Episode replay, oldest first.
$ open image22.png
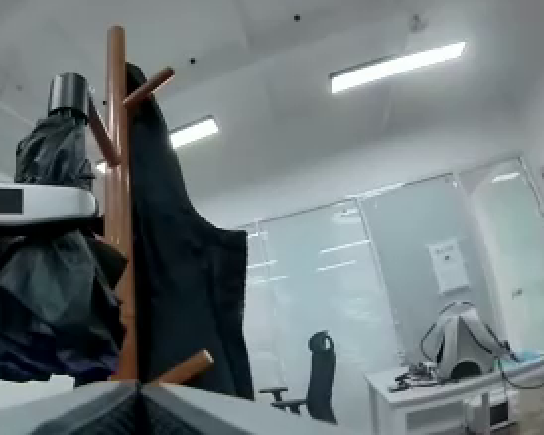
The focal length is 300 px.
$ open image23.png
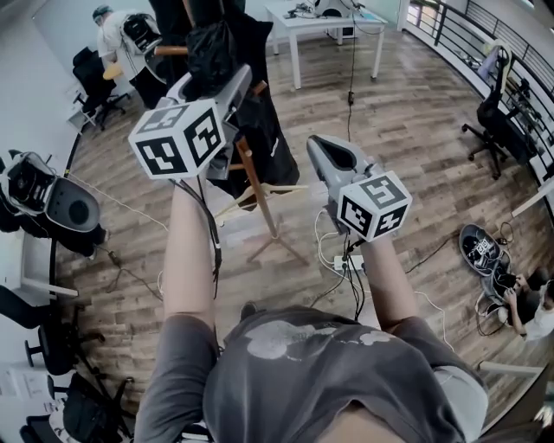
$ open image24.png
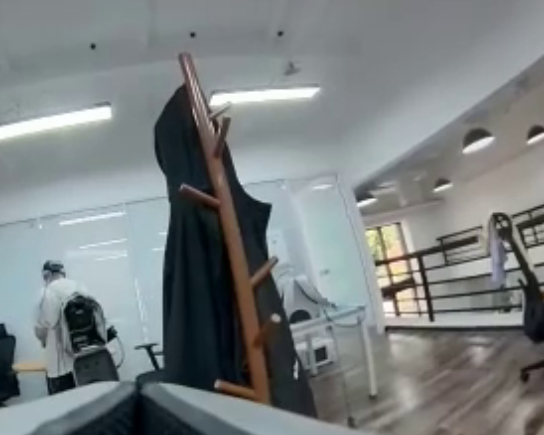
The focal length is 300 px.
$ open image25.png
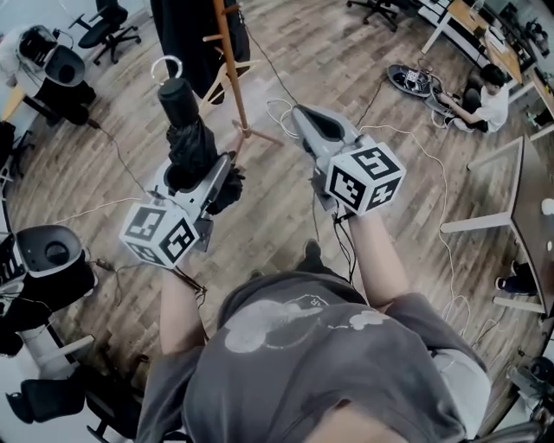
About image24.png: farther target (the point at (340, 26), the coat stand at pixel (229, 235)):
The point at (340, 26).
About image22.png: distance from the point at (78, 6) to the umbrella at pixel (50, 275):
291.4 cm.
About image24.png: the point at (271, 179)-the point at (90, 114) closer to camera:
The point at (90, 114).
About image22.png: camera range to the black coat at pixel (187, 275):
37.1 cm.
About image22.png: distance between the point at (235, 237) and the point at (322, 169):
334.7 cm.
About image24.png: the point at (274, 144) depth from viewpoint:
454.9 cm.
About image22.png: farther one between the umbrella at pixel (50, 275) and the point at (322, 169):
The point at (322, 169).
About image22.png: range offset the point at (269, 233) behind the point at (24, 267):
337.5 cm.
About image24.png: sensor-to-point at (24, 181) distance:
290.0 cm.
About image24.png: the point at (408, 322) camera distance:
433.7 cm.
